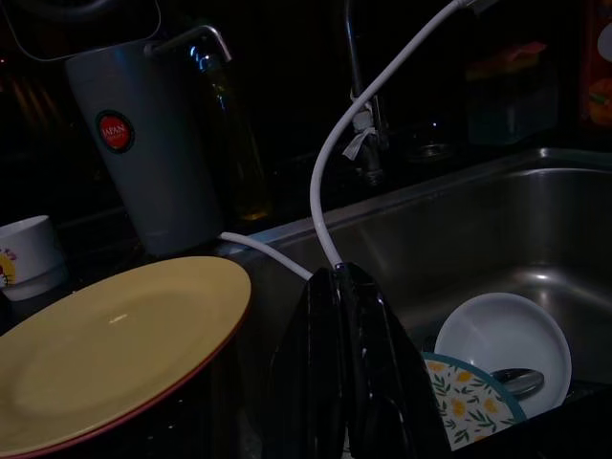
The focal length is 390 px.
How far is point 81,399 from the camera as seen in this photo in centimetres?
26.0

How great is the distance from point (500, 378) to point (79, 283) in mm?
523

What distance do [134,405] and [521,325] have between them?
446 millimetres

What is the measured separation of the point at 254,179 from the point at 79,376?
33.0 cm

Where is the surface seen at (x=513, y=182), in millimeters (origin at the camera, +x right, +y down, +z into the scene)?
(311, -72, 593)

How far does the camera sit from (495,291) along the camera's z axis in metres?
0.623

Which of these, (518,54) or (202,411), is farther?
(518,54)

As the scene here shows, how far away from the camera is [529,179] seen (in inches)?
23.21

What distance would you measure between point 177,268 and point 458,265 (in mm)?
427

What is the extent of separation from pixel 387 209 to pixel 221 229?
0.237m

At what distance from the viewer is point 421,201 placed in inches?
22.54

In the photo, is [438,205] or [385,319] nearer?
[385,319]

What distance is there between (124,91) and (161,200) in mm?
126

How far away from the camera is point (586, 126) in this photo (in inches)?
23.04

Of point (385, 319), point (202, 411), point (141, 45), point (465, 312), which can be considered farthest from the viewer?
point (465, 312)

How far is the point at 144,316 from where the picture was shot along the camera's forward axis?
0.348 meters

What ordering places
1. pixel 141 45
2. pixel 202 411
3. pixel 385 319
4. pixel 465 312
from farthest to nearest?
1. pixel 465 312
2. pixel 141 45
3. pixel 202 411
4. pixel 385 319

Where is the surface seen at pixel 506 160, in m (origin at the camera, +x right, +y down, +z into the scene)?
(0.309, -0.109, 0.608)

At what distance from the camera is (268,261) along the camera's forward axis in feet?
1.708

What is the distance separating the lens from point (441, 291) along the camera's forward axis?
0.618 metres

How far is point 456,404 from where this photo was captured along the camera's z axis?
443mm

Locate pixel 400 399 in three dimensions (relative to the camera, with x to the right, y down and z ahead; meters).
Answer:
(0.015, 0.028, 0.064)

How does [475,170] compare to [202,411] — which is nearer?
[202,411]
